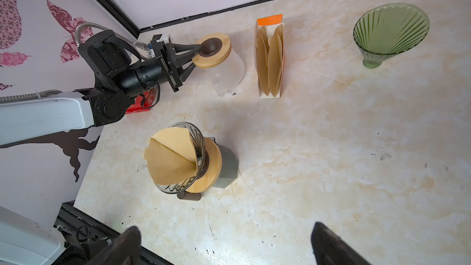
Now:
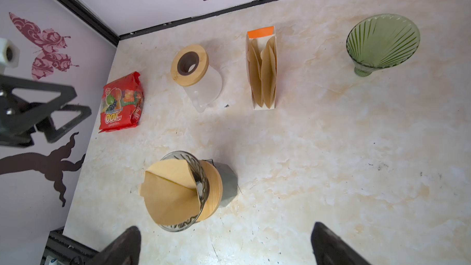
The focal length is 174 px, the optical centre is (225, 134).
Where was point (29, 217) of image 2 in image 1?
[45, 186]
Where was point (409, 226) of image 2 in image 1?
[410, 217]
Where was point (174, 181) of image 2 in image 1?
[177, 152]
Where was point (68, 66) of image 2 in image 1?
hidden
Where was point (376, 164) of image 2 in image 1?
[379, 154]
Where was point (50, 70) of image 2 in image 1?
[76, 55]
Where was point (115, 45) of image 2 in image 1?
[136, 37]
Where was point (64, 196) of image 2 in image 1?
[78, 172]
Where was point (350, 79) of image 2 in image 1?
[358, 71]
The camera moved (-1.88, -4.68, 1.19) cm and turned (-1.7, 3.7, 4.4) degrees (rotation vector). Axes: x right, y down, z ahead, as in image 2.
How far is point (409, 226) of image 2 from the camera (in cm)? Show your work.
In image 1: (410, 217)
Lens distortion: small, but non-square pixels can throw off triangulation
Depth by eye ≈ 27.6 cm
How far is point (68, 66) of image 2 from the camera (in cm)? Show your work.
In image 1: hidden, so can't triangulate
Depth by eye ≈ 62.8 cm
